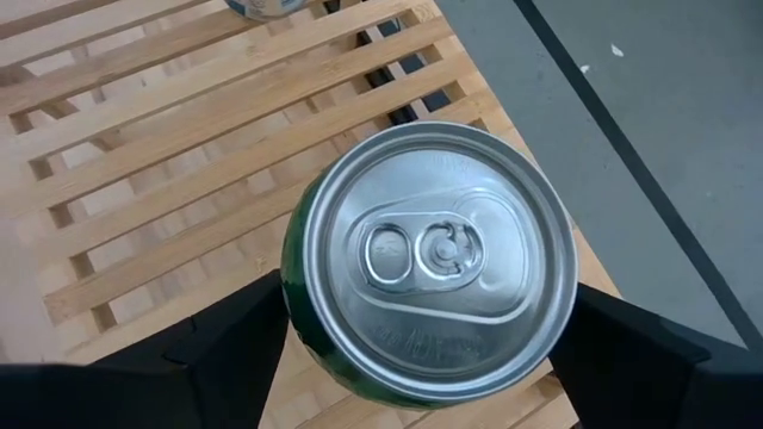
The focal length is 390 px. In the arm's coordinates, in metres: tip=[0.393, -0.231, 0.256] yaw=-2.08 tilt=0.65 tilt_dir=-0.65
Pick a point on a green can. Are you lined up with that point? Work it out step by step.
Green can: pixel (432, 265)
Going straight down, the gripper lands at: (416, 283)
Gap right in the picture ≈ -0.004 m
Gap up in the picture ≈ 0.000 m
Picture right, in the arm's axes = (cos(yaw), sin(yaw)) = (cos(-2.08), sin(-2.08)) = (-0.487, -0.873)
Picture up, in the arm's axes = (-sin(yaw), cos(yaw)) = (0.873, -0.487)
Move = gap right * picture right + gap up * picture up = -0.004 * (-0.487, -0.873) + 0.000 * (0.873, -0.487) = (0.002, 0.003) m
Target = tip + move = (0.393, -0.231) + (0.002, 0.003) = (0.395, -0.228) m
Length of the move = sqrt(0.002^2 + 0.003^2) = 0.004 m
Lined up (within 0.02 m)? 0.004 < 0.02, so yes
